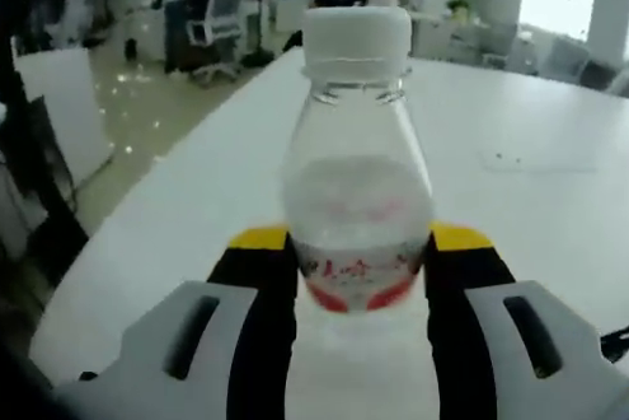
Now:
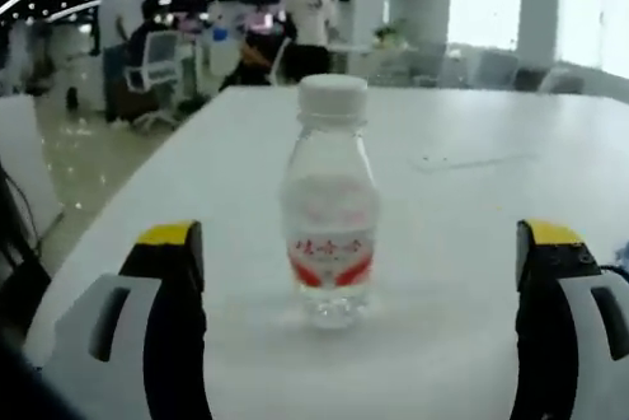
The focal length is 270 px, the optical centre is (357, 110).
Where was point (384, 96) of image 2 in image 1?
[450, 71]
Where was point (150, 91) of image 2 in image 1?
[212, 45]
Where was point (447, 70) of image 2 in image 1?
[516, 52]
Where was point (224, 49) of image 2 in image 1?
[291, 6]
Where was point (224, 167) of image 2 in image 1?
[277, 138]
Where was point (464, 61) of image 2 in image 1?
[534, 46]
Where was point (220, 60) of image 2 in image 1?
[287, 17]
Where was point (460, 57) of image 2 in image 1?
[530, 41]
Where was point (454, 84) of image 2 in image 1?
[522, 69]
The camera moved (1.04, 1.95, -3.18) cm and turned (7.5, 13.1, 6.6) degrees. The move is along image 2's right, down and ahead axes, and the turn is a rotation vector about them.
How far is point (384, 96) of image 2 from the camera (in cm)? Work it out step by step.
In image 1: (450, 71)
Lens distortion: small
Without the rotation = (450, 71) rotated by (-7.5, -13.1, -6.6) degrees = (382, 101)
Disparity in y = 101 - 96 = 5 px, too small to triangulate
Depth by eye ≈ 88.0 cm
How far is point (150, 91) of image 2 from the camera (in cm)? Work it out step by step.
In image 1: (212, 45)
Lens distortion: too large to triangulate
Depth by eye ≈ 205.3 cm
